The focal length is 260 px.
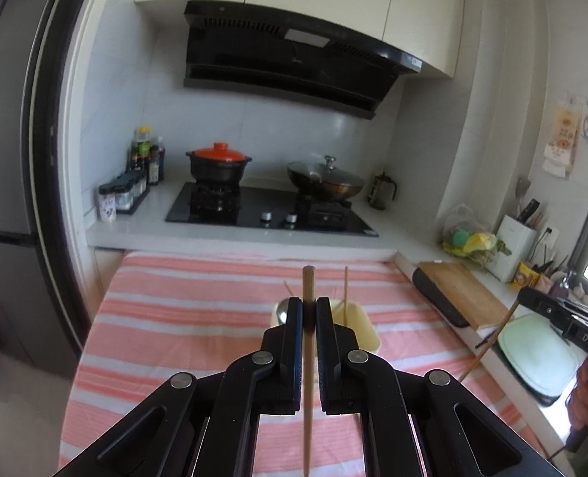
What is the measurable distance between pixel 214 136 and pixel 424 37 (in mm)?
1014

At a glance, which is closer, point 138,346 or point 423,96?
point 138,346

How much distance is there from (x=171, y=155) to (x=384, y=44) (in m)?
1.021

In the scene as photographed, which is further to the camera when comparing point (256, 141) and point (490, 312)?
point (256, 141)

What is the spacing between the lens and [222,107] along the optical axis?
1056mm

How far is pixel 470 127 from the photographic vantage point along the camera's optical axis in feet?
2.694

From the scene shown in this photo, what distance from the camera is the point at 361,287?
0.737 m

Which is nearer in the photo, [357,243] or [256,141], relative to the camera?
[357,243]

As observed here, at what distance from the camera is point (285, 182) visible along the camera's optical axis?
4.232 ft

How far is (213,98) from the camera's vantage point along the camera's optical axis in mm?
1026

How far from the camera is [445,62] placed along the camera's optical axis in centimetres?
78.0

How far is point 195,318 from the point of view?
20.09 inches

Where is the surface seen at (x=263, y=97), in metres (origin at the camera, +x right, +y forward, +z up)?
(-0.143, 1.078, 0.646)

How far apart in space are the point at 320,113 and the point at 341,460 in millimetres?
1289

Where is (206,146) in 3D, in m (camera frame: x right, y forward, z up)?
(-0.408, 1.120, 0.425)

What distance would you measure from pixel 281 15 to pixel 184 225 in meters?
0.751

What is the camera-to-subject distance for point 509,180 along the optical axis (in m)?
0.775

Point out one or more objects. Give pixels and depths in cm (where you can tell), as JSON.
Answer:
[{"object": "pink striped cloth", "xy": [172, 318], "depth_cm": 48.9}, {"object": "wooden chopstick", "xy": [306, 365]}, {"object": "red-lidded pot", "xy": [219, 165], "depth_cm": 84.9}, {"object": "wok", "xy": [325, 178]}, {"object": "cream utensil holder", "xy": [361, 331]}, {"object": "stove", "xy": [266, 212]}]
